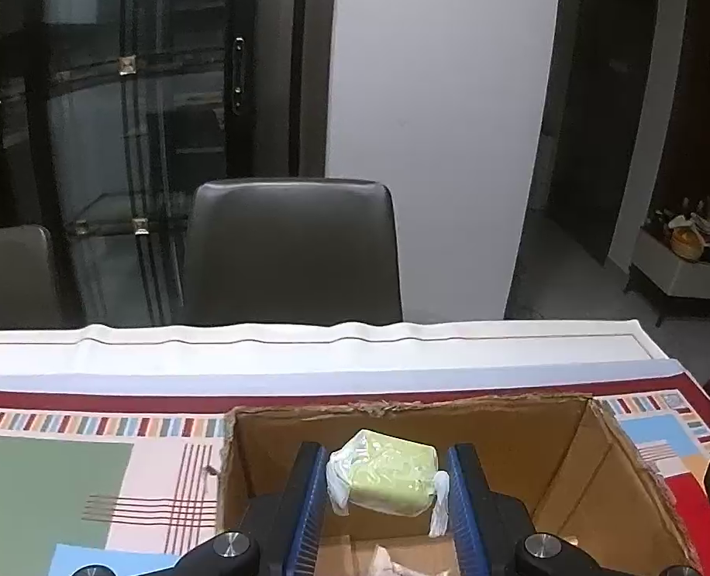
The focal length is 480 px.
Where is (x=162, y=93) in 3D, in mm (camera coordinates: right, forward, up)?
(-558, 1220, 571)

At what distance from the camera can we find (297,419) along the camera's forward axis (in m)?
0.263

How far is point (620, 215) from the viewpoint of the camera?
2.471 metres

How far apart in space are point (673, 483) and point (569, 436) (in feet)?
0.709

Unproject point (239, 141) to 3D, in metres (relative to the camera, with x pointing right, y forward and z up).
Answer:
(-0.330, 1.294, 0.423)

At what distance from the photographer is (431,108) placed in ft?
3.909

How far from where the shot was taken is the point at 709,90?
179.3 centimetres

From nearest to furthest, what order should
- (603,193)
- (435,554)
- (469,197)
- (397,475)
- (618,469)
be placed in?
(397,475) < (618,469) < (435,554) < (469,197) < (603,193)

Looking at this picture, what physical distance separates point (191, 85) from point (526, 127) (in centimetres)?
95.0

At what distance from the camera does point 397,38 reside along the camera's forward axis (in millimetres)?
1094

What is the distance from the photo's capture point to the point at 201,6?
1.111 m

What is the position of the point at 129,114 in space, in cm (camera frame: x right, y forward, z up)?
(-66.7, 123.6, 52.3)

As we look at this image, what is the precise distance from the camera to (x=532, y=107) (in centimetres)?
119.6

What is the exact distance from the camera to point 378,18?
3.502ft

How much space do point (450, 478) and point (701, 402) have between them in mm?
580

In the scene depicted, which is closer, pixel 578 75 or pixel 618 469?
pixel 618 469

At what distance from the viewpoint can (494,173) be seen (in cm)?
128.6

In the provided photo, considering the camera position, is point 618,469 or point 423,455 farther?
point 618,469

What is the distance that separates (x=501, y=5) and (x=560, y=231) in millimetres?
2363

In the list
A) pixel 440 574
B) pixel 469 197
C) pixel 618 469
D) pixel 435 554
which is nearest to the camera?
pixel 618 469

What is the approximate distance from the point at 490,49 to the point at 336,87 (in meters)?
0.419

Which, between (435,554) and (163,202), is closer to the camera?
(435,554)

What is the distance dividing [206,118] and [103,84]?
0.351 meters
